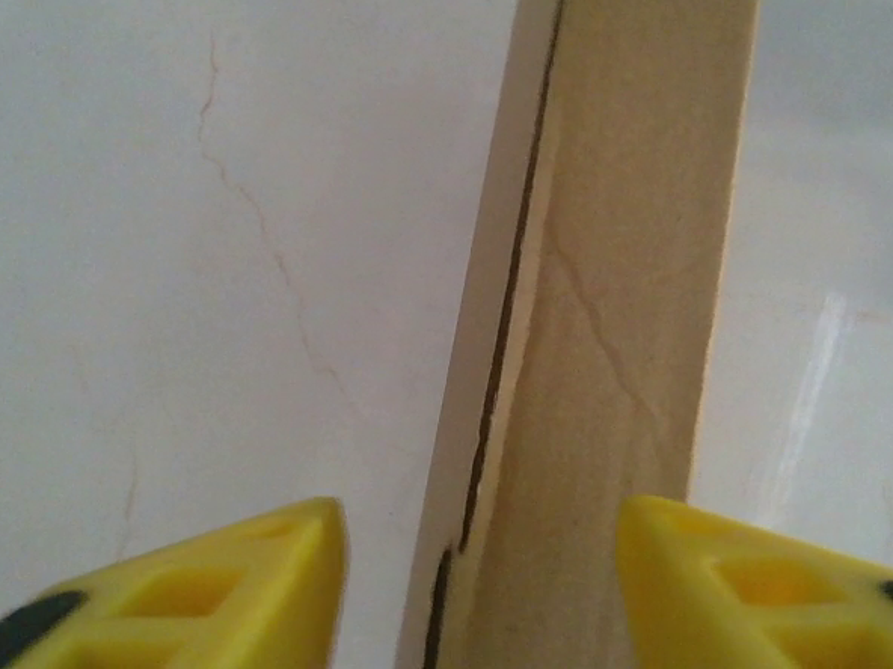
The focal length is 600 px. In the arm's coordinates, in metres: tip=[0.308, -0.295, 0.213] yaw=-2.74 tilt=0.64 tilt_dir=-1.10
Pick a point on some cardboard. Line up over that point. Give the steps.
Cardboard: pixel (616, 155)
Where the gripper would land: (503, 456)
Gap right in the image ≈ 0.032 m
Gap up in the image ≈ 0.078 m
Image right, in the arm's axes = (cos(yaw), sin(yaw)) = (cos(-2.74), sin(-2.74)) = (-0.920, -0.391)
Image up, in the arm's axes = (-sin(yaw), cos(yaw)) = (0.391, -0.920)
Move = gap right × image right + gap up × image up = 0.032 × (-0.920, -0.391) + 0.078 × (0.391, -0.920) = (0.001, -0.084) m
Target = tip + move = (0.308, -0.295) + (0.001, -0.084) = (0.309, -0.379) m
Distance to move = √(0.001² + (-0.084)²) = 0.084 m
Lined up before the move (within 0.02 m)? 0.084 ≥ 0.02, so no
